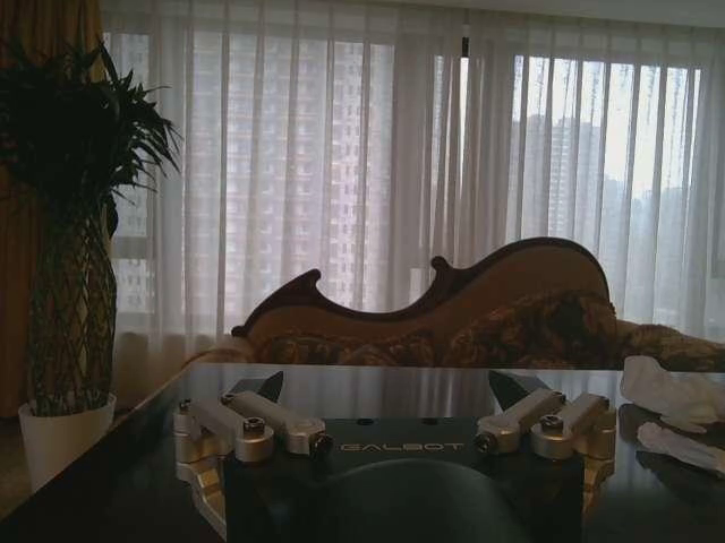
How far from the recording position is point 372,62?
2.473 m

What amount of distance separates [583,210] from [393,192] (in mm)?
1150

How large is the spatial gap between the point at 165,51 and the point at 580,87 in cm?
234.4

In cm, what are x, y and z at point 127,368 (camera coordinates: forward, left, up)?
(249.3, 132.3, -51.9)

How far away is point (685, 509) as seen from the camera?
13.14 inches

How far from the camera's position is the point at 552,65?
2.590 meters

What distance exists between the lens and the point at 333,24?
2.443 meters

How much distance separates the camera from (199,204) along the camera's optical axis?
2.438m

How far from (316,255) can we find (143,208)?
3.219 ft

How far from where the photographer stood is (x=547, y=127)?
260.8cm

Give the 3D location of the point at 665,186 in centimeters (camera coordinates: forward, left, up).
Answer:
(266.7, -181.3, 54.0)

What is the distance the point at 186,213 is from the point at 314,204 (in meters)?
0.697

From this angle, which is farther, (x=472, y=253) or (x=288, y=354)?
(x=472, y=253)

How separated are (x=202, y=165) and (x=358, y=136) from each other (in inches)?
34.21

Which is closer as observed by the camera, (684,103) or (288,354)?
(288,354)

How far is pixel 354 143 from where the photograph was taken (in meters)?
2.488

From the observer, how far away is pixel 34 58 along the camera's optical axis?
7.003ft

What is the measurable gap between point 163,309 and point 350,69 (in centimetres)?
168.1

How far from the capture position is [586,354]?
5.619ft

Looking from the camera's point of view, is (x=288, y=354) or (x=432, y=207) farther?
(x=432, y=207)

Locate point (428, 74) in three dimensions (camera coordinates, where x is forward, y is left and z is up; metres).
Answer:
(2.506, -0.365, 1.135)
